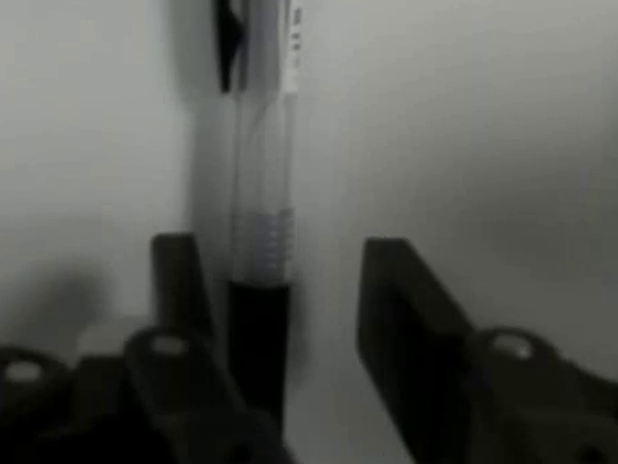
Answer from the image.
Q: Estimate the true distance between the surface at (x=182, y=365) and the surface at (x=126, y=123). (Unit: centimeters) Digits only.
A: 6.9
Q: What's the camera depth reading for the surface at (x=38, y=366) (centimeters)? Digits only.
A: 11.7
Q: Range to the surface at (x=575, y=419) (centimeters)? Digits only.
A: 11.2
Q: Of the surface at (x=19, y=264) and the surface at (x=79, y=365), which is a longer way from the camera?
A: surface at (x=19, y=264)
